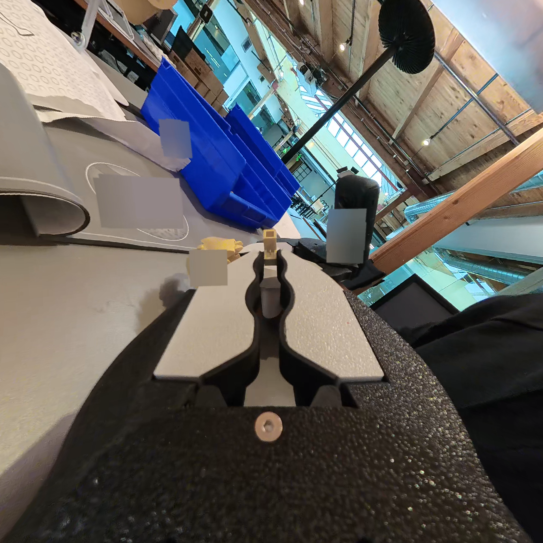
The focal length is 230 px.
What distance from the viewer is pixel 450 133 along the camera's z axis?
388.7 centimetres

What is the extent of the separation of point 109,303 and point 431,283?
200.56 inches

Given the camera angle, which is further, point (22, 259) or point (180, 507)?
point (22, 259)

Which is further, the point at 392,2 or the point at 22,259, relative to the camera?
the point at 392,2

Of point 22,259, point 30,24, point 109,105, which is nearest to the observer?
point 22,259

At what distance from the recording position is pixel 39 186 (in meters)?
0.119

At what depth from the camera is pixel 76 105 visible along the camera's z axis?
0.236m

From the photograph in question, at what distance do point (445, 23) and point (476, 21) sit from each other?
5.738 feet

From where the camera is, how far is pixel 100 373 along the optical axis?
0.397 ft

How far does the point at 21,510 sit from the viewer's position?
0.078m

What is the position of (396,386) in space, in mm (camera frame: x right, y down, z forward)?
(33, 31, 61)

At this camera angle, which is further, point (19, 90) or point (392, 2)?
point (392, 2)

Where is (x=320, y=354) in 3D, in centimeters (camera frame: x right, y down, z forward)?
(1.5, 2.5, 6.9)

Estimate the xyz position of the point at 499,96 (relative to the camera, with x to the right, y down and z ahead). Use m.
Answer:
(2.810, -2.160, 2.813)

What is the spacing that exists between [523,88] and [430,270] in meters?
3.714

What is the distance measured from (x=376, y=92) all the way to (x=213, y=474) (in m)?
6.349

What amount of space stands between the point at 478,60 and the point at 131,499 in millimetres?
4467

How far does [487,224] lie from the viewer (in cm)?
384.5

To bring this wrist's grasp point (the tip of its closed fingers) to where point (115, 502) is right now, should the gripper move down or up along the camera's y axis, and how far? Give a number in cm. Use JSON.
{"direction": "down", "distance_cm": 5.0}

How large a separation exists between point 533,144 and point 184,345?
215.3cm

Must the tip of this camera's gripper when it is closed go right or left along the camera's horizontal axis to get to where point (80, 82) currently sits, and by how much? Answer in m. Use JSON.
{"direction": "left", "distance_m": 0.210}

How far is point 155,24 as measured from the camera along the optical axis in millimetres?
2125

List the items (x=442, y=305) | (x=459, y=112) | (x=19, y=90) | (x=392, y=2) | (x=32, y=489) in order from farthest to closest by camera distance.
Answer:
(x=459, y=112) > (x=392, y=2) > (x=442, y=305) > (x=19, y=90) > (x=32, y=489)

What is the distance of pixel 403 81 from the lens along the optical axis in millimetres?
3875

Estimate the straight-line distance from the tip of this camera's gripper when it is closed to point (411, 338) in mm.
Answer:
325

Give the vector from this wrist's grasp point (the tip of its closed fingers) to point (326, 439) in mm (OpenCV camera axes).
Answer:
(12, 46, -96)

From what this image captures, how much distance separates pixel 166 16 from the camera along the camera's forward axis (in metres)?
2.114
